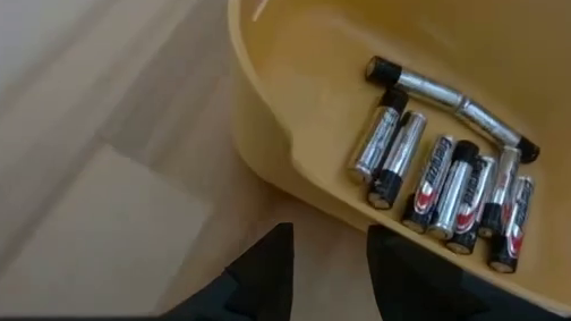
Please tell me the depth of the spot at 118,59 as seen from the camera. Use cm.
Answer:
The distance between the lens and the spot at 118,59 is 13.3 cm.
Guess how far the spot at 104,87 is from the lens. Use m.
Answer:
The distance between the lens and the spot at 104,87 is 0.128 m.
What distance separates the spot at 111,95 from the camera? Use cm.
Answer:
From the viewpoint of this photo, the spot at 111,95 is 12.8 cm away.
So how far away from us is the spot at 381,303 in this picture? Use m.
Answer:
In camera coordinates, the spot at 381,303 has a depth of 0.092 m.
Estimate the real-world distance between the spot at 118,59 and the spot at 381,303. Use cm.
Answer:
distance from the spot at 118,59 to the spot at 381,303 is roughly 11.8 cm
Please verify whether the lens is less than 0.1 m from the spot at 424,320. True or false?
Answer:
true
